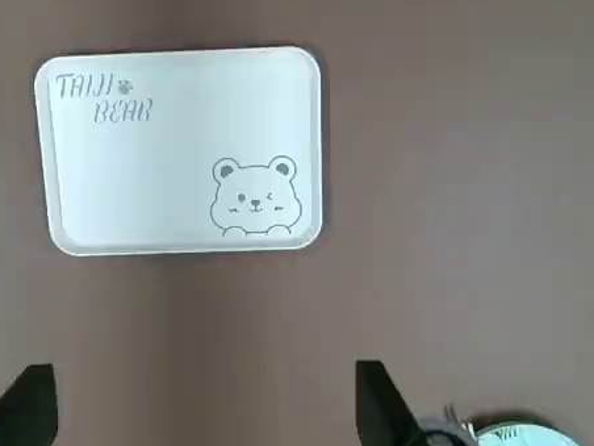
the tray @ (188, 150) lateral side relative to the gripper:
left
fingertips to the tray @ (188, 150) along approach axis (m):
0.416
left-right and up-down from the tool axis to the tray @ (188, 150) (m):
left by 0.048 and up by 0.046
